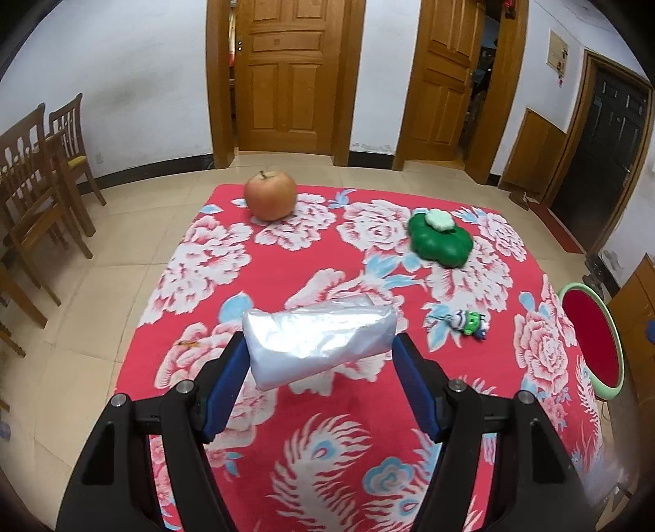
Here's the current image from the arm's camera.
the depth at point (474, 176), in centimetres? It's roughly 194.7 centimetres from the lens.
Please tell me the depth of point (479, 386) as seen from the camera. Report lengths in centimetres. That's 18.3 centimetres.
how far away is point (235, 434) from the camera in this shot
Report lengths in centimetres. Estimated at 14.9 centimetres.
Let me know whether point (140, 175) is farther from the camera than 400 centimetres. no
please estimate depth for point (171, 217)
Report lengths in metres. That's 1.233 metres.
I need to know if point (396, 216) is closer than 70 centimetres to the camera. yes
